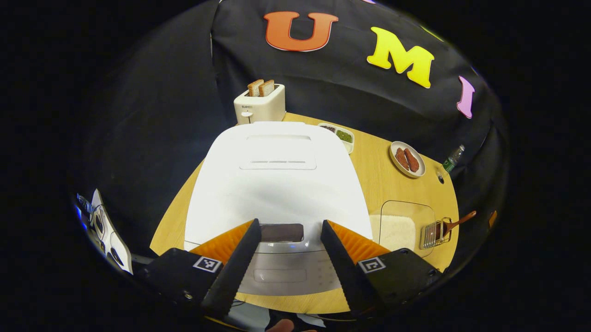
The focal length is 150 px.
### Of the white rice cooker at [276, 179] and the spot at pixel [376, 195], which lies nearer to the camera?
The white rice cooker at [276, 179].

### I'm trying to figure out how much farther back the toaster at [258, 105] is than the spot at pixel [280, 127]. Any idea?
Approximately 11.1 cm.

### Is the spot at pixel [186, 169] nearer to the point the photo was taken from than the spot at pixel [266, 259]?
Nope.

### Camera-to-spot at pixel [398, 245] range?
Approximately 25.6 cm.

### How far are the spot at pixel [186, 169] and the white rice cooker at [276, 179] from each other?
Approximately 74.2 cm.

